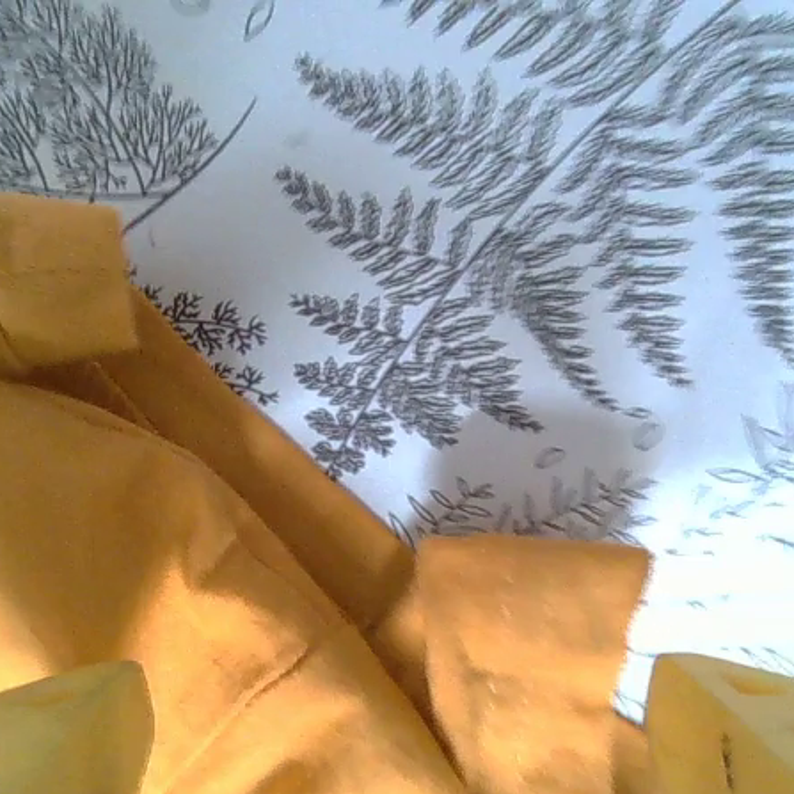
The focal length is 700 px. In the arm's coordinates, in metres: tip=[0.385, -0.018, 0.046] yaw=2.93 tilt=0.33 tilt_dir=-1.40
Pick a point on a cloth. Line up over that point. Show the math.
Cloth: pixel (52, 498)
Going straight down, the gripper lands at: (411, 636)
Error right in the image ≈ -0.049 m
Error up in the image ≈ 0.025 m
Image right, in the arm's axes = (cos(yaw), sin(yaw)) = (cos(2.93), sin(2.93)) = (-0.978, 0.210)
Image up, in the arm's axes = (-sin(yaw), cos(yaw)) = (-0.210, -0.978)
Move = error right × image right + error up × image up = -0.049 × (-0.978, 0.210) + 0.025 × (-0.210, -0.978) = (0.043, -0.035) m
New position = tip + move = (0.385, -0.018) + (0.043, -0.035) = (0.428, -0.053) m
Distance to move = √(0.043² + (-0.035)²) = 0.055 m
Lined up before the move (within 0.02 m)? 0.055 ≥ 0.02, so no
